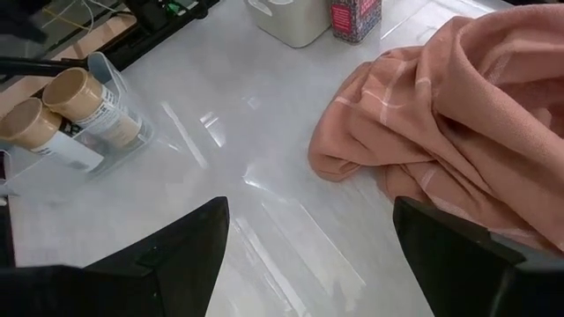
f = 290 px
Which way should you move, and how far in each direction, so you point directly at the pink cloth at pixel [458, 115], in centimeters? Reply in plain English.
Adjust 12.3 cm right and 0.9 cm up.
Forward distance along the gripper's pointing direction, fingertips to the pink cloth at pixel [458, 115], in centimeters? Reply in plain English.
About 12.6 cm, forward only.
